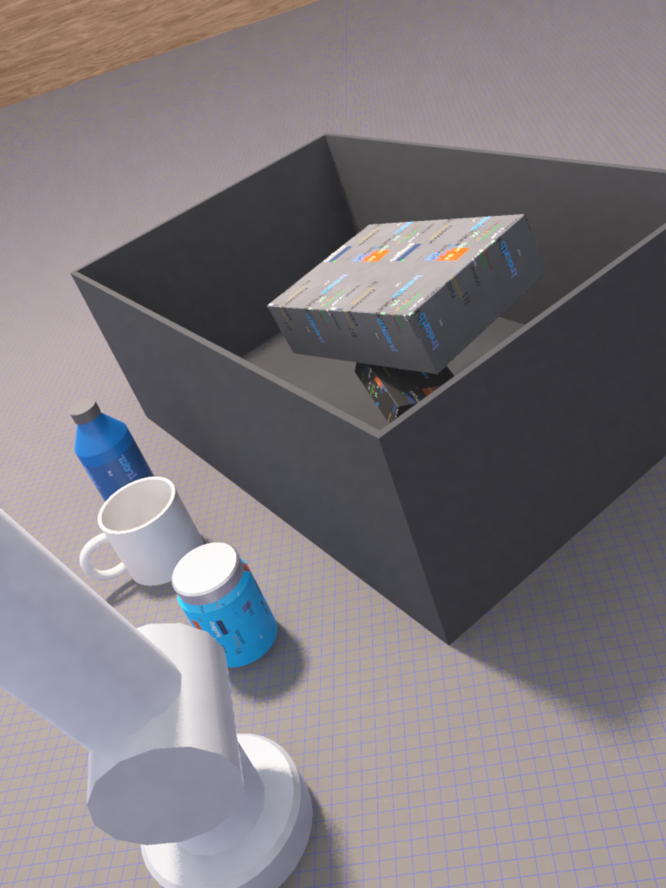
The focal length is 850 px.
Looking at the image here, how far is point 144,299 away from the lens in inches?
42.28

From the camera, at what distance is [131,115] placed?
106.24 inches

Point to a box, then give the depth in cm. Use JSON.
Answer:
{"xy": [410, 291], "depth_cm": 71.8}

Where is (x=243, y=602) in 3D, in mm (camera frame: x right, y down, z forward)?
(-75, 132, 704)

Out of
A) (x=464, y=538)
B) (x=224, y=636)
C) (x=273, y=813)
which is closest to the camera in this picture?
(x=273, y=813)

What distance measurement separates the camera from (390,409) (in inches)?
30.73

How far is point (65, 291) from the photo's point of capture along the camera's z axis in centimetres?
161.4

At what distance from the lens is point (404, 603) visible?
2.368 feet

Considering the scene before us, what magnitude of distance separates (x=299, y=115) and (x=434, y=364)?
1591mm

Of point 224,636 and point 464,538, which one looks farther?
point 224,636

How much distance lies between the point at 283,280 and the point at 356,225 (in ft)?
0.448

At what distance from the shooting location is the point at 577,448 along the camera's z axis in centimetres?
70.4

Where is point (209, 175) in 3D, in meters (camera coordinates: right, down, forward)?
(-0.282, -0.612, 1.930)

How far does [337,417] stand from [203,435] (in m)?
0.376

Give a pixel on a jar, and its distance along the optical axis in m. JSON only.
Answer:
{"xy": [225, 602], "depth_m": 0.694}

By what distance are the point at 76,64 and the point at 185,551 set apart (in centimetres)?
327.3

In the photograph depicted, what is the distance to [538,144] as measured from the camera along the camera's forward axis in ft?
4.876

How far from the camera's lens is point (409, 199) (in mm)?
1076

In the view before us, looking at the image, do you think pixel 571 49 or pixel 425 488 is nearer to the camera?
pixel 425 488
